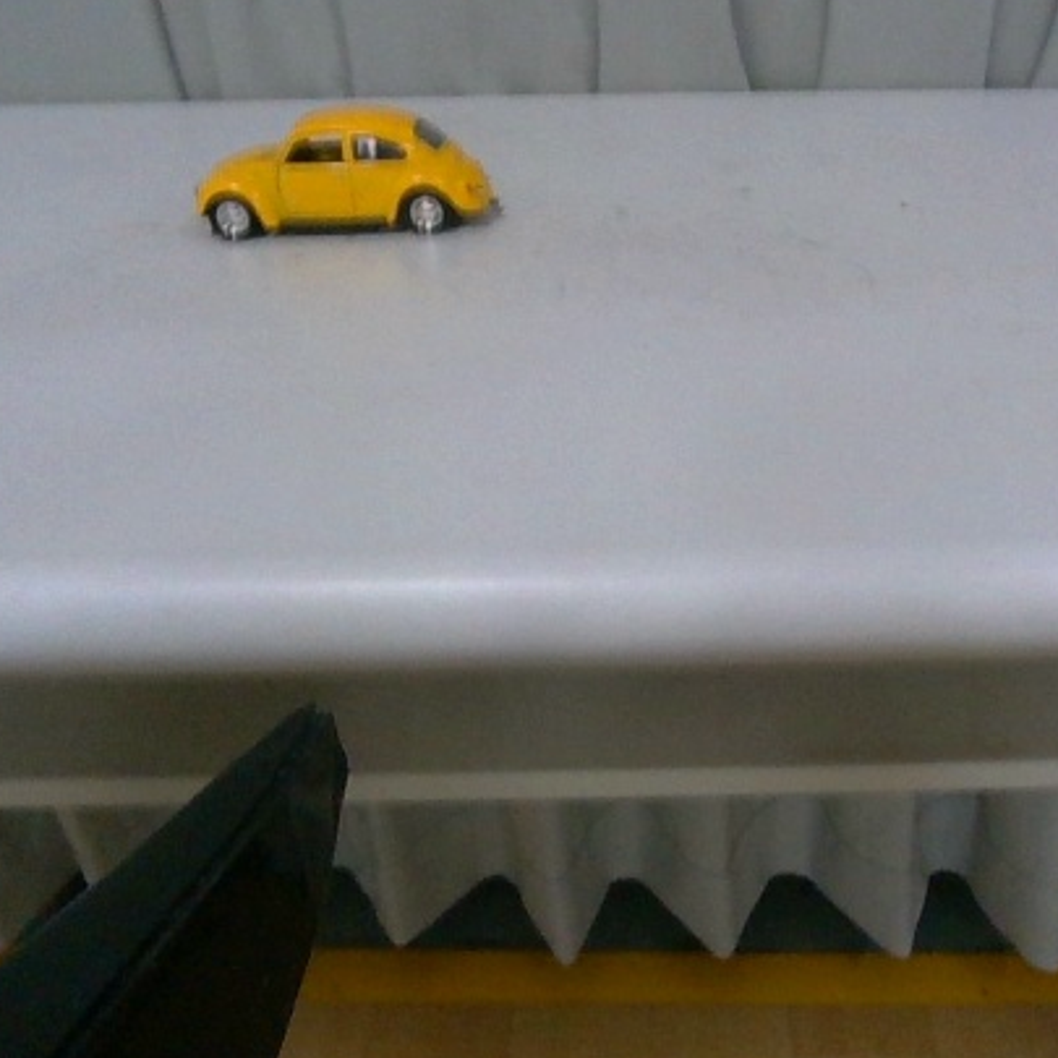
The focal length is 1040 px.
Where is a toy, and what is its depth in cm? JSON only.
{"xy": [353, 165], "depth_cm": 42.9}
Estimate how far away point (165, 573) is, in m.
0.239
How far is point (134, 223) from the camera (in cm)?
45.2
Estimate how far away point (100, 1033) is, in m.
0.063
